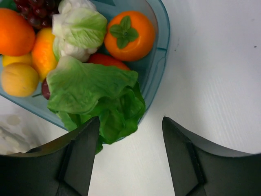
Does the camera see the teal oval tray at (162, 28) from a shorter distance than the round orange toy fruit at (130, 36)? yes
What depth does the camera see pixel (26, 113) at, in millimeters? approximately 409 mm
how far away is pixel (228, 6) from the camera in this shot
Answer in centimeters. approximately 25.8 cm
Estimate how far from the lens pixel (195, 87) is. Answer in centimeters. approximately 28.5 cm
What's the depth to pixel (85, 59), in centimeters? approximately 28.0 cm
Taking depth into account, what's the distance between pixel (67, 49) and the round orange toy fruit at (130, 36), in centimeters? approximately 10.3 cm
